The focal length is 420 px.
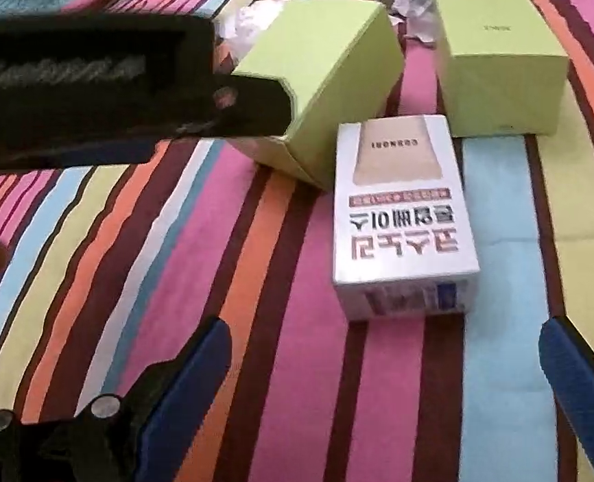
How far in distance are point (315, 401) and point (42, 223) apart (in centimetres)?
22.2

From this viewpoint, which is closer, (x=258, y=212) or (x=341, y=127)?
(x=341, y=127)

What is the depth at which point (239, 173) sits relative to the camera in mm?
224

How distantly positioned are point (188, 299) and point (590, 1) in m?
0.39

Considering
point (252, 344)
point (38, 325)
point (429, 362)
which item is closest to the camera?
point (429, 362)

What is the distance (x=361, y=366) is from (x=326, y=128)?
99mm

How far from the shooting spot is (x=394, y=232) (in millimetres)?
137

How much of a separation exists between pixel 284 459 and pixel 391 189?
4.04 inches

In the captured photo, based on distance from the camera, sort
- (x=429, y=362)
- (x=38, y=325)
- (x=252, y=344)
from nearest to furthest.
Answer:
(x=429, y=362)
(x=252, y=344)
(x=38, y=325)

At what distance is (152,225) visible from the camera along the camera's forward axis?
8.59 inches

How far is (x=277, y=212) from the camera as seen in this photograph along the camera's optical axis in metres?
0.20

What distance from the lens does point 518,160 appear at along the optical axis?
7.02 inches

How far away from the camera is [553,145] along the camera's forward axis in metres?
0.18

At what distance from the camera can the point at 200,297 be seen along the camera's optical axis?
7.12 inches

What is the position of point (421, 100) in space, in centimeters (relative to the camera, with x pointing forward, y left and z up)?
(22.1, -6.9, 8.0)

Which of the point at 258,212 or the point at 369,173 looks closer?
the point at 369,173

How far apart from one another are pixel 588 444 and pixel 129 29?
0.13 metres

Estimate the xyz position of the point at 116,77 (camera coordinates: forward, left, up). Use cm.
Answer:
(6.7, 3.4, 2.8)

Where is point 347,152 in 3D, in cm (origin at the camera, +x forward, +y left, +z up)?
(16.5, -2.0, 3.5)

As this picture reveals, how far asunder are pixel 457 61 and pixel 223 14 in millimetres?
310

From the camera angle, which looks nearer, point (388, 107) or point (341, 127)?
point (341, 127)

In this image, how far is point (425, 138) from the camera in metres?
0.16

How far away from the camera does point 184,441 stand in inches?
3.46
